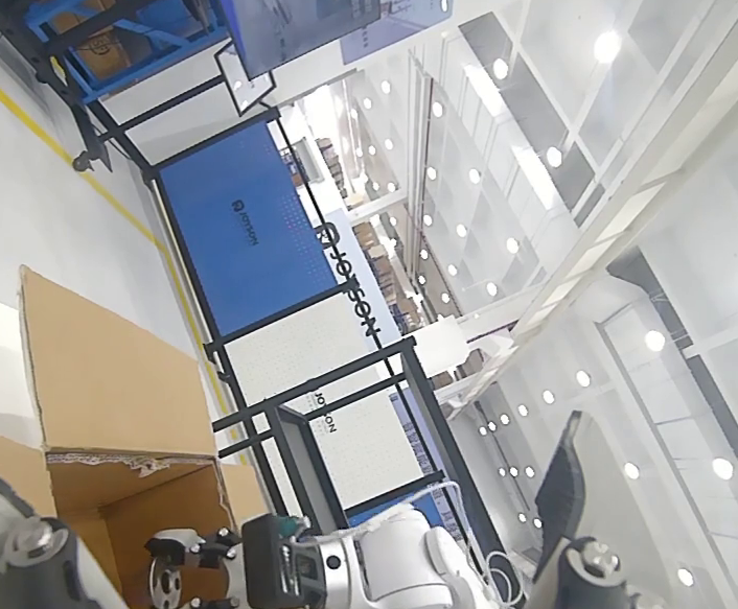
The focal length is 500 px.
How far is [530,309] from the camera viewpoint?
590.2 centimetres

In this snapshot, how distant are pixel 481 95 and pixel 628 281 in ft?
8.415

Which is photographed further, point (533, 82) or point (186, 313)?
point (533, 82)

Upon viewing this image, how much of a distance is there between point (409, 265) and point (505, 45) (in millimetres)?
2264

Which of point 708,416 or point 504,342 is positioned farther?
point 504,342

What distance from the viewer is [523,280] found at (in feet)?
19.655

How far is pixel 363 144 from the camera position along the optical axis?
5.566 m

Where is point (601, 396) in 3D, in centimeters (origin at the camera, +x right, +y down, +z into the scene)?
(276.8, 108.9, 604.2)

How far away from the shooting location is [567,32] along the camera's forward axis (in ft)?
15.716

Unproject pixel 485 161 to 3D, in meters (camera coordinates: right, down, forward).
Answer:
(1.196, -1.460, 5.605)

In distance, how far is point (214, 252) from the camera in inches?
144.89

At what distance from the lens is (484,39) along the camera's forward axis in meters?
4.969

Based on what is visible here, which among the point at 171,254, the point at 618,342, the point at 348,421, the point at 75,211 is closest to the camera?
the point at 75,211

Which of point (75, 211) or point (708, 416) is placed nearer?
point (75, 211)

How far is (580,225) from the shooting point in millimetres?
5522

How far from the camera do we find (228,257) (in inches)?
143.94

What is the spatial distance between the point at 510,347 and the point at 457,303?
84.7 cm

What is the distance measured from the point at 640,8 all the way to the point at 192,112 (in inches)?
152.97

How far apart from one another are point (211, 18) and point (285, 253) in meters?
1.451

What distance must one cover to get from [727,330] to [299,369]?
155.54 inches

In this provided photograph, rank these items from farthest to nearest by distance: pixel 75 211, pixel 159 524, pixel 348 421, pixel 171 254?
1. pixel 171 254
2. pixel 348 421
3. pixel 75 211
4. pixel 159 524

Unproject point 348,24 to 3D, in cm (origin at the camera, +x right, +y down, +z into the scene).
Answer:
(-11.8, -150.9, 297.3)

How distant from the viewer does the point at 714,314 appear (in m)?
4.851
